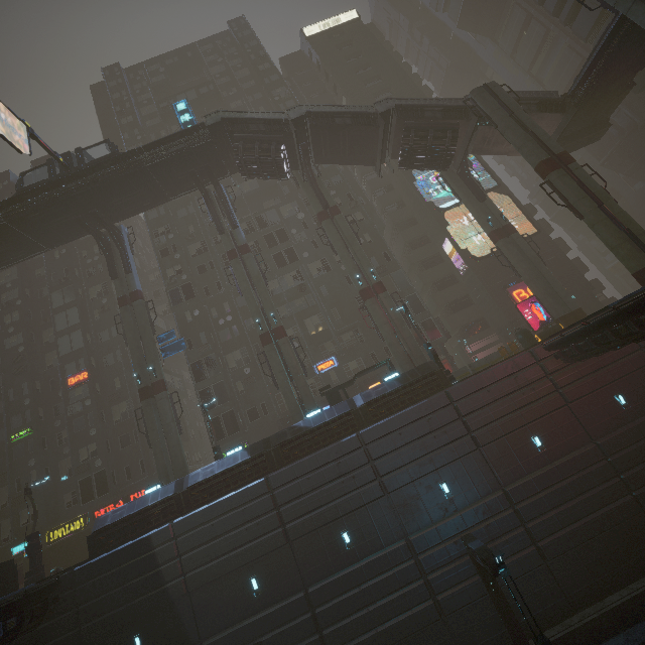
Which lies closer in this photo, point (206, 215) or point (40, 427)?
point (40, 427)

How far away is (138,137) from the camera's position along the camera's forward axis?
4388 cm

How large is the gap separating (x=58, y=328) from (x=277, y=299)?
24028mm

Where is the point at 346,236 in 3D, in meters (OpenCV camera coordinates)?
(2.16, -7.85, 29.39)

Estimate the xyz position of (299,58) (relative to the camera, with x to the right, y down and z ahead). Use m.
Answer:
(-3.67, -42.65, 52.19)

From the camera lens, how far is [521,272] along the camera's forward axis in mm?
26875

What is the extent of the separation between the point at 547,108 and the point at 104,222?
38.1 metres

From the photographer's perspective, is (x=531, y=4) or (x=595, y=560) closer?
(x=595, y=560)

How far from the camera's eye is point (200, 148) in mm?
27734

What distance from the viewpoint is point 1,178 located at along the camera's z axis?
143 ft

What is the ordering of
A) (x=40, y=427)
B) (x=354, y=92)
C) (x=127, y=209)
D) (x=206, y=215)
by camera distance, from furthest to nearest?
(x=354, y=92)
(x=206, y=215)
(x=40, y=427)
(x=127, y=209)

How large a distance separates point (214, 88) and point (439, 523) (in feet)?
188

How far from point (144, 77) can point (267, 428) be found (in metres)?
56.3

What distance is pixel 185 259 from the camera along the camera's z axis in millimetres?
37000

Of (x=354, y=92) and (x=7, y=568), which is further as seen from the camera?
(x=354, y=92)

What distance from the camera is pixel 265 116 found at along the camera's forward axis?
27.1m

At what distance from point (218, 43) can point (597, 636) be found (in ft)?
244

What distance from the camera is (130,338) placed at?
91.0ft

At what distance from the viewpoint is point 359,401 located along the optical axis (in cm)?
2100

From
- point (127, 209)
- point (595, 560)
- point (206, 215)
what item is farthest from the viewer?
point (206, 215)

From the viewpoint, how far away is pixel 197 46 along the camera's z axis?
52.2 metres

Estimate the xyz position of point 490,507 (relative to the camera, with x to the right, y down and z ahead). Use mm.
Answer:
(9146, 10080, 17578)

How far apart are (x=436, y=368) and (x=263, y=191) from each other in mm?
31953
